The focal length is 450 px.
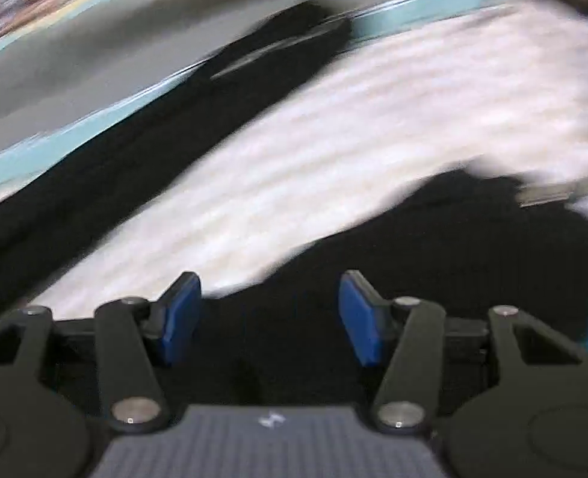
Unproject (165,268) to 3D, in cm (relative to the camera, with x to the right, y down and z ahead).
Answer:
(-8.9, 2.2, 30.2)

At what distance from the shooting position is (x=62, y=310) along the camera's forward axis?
30.2 centimetres

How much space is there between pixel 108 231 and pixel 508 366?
0.325m

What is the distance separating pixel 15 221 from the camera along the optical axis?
0.329 meters

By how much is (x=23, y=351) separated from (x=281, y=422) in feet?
0.162

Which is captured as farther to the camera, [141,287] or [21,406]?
[141,287]

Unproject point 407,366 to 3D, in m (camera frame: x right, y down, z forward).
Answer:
(0.019, 0.022, 0.072)

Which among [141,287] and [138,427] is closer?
[138,427]

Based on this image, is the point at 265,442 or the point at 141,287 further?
the point at 141,287

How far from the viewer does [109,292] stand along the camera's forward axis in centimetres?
30.2

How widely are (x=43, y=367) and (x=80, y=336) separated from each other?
1.5cm

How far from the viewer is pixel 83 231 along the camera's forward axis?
0.334m

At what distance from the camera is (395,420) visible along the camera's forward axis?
58 mm

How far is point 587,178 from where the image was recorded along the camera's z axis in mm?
239

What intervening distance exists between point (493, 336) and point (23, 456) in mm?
82

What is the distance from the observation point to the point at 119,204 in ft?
1.127

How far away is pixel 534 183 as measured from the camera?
25.1cm
